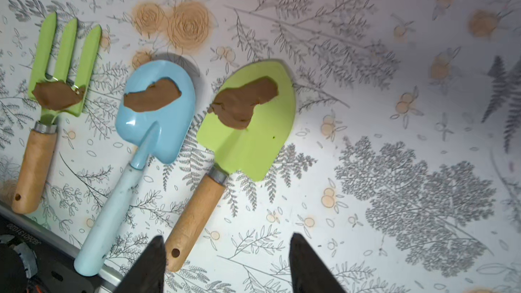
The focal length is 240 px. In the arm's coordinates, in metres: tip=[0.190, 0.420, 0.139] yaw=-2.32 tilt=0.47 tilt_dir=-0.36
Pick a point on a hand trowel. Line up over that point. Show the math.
Hand trowel: pixel (246, 149)
Where the gripper would land: (251, 169)
Gap right in the picture ≈ -0.004 m
Gap up in the picture ≈ 0.016 m
Picture right, in the arm's axes = (cos(yaw), sin(yaw)) = (cos(-2.32), sin(-2.32)) = (-0.681, -0.732)
Picture up, in the arm's axes = (-sin(yaw), cos(yaw)) = (0.732, -0.681)
Move = gap right * picture right + gap up * picture up = -0.004 * (-0.681, -0.732) + 0.016 * (0.732, -0.681) = (0.014, -0.008) m
New position = tip + move = (0.190, 0.420) + (0.014, -0.008) = (0.204, 0.412) m
Length of the move = sqrt(0.014^2 + (-0.008)^2) = 0.016 m
Lined up before the move (within 0.02 m)? 0.016 < 0.02, so yes
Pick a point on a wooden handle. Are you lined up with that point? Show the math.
Wooden handle: pixel (41, 142)
Where the gripper would land: (251, 169)
Gap right in the picture ≈ -0.206 m
Gap up in the picture ≈ 0.016 m
Picture right, in the arm's axes = (cos(yaw), sin(yaw)) = (cos(-2.32), sin(-2.32)) = (-0.681, -0.732)
Picture up, in the arm's axes = (-sin(yaw), cos(yaw)) = (0.732, -0.681)
Move = gap right * picture right + gap up * picture up = -0.206 * (-0.681, -0.732) + 0.016 * (0.732, -0.681) = (0.152, 0.140) m
New position = tip + move = (0.190, 0.420) + (0.152, 0.140) = (0.342, 0.560) m
Length of the move = sqrt(0.152^2 + 0.140^2) = 0.207 m
Lined up (within 0.02 m)? 0.207 >= 0.02, so no
